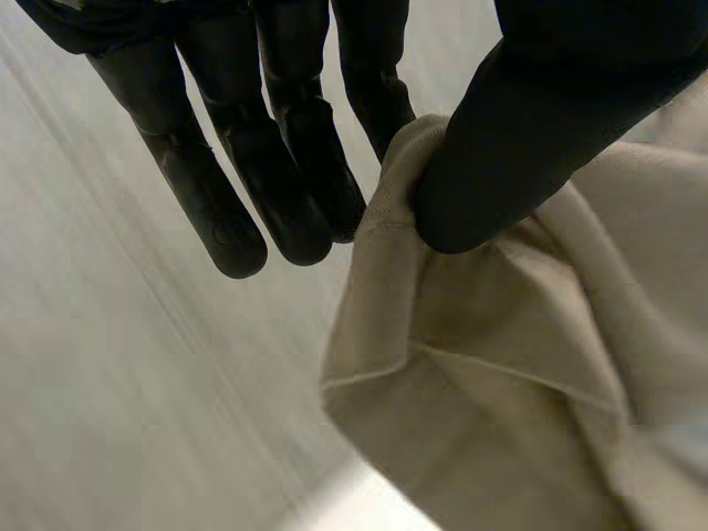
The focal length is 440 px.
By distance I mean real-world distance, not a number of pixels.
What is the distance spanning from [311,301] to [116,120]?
429 millimetres

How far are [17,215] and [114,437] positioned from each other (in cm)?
33.5

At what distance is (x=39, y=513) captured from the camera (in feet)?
1.75

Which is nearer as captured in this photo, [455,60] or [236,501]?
[236,501]

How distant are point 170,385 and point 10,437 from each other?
19.1 centimetres

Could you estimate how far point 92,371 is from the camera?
1.946 ft

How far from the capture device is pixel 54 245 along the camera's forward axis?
0.61 meters

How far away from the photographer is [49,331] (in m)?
0.58

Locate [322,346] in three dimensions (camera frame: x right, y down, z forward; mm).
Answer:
(-57, 135, 754)

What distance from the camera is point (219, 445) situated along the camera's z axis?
2.114ft

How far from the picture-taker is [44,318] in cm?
58.2

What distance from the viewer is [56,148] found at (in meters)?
0.64

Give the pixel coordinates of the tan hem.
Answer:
(443, 288)

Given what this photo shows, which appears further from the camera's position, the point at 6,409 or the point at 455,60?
the point at 455,60

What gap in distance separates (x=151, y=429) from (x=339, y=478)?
28.7 cm

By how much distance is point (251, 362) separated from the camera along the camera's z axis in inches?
27.30

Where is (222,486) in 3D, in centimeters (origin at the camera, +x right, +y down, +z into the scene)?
(-19.4, 31.9, 63.3)
